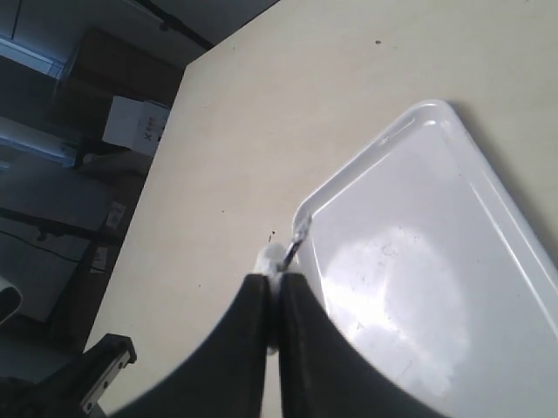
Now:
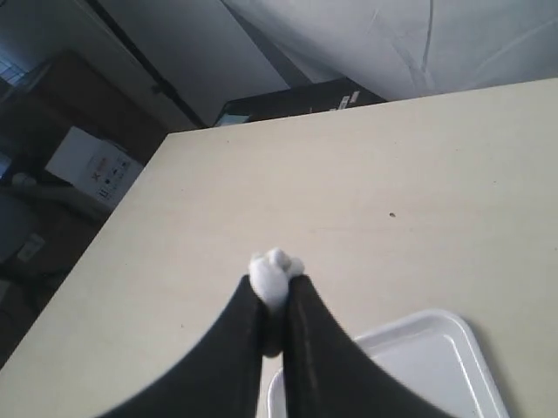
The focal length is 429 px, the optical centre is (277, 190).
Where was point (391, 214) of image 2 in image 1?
[377, 42]
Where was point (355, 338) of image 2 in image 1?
[354, 158]
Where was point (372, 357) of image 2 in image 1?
[371, 168]
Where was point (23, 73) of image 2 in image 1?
[63, 65]
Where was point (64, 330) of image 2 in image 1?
[140, 252]
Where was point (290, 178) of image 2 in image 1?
[289, 54]
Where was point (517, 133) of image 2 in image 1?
out of view
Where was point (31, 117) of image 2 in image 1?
[79, 99]
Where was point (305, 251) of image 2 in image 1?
[308, 109]
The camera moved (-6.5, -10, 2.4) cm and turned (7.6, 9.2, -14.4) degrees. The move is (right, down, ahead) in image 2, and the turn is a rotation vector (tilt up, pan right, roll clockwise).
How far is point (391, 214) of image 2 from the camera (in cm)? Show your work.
Match in image 1: (377, 42)
Lens distortion: small
With the camera's turn undone = (377, 42) rotated by (-7.6, -9.2, 14.4) degrees = (329, 125)
Disparity in y = 125 - 214 = -89 px
Pixels from centre = 125 - 190 = -65 px
Depth = (focal length * move down - pixels from centre * move ahead) / disparity = (429 * (-10) - (-65) * 2.4) / (-89) = (-4290 - (-156)) / (-89) = -4134 / (-89) = 46.4 cm
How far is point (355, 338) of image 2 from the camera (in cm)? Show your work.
Match in image 1: (354, 158)
Lens distortion: small
With the camera's turn undone = (354, 158) rotated by (-7.6, -9.2, 14.4) degrees = (283, 226)
Disparity in y = 226 - 338 = -112 px
Pixels from centre = 226 - 190 = 36 px
Depth = (focal length * move down - pixels from centre * move ahead) / disparity = (429 * (-10) - 36 * 2.4) / (-112) = (-4290 - 86.4) / (-112) = -4376.4 / (-112) = 39.1 cm
